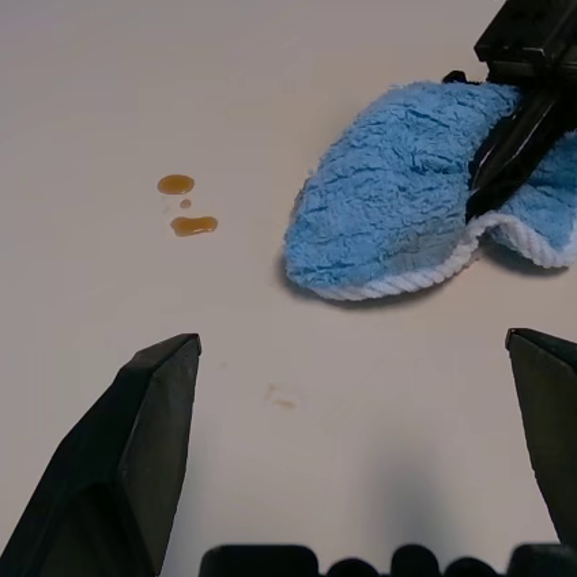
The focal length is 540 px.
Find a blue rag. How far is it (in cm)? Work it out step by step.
Pixel: (377, 227)
Edges: (429, 84), (457, 271)
Apparent size = √((457 - 429)² + (271 - 84)²) = 189 px
Actual size ≈ 9.0 cm
Depth = focal length × actual size / apparent size = 540 × 9.0 / 189 = 25.7 cm
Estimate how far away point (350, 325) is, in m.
0.243
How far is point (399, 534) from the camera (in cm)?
18.2
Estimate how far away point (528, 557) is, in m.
0.059
